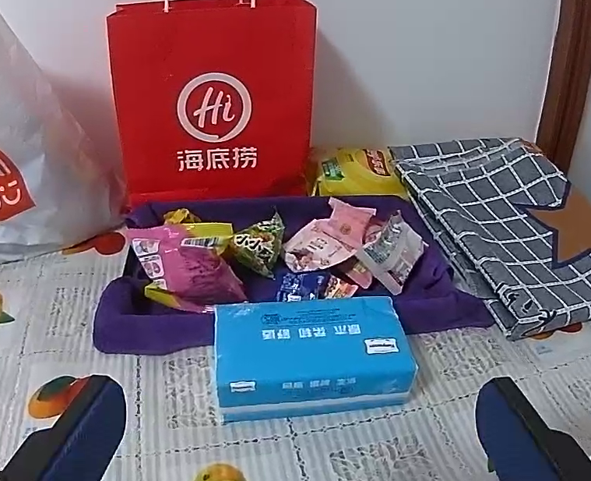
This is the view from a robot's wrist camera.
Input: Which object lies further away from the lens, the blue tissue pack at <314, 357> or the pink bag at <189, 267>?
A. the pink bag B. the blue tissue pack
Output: A
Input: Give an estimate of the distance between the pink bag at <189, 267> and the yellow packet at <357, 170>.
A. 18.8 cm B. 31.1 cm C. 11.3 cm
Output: B
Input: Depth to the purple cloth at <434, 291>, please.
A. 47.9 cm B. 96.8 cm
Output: A
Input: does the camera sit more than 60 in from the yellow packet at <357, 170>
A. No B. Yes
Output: A
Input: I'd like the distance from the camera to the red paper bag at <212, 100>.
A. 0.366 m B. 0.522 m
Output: B
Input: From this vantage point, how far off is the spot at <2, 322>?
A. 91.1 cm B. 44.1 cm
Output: B
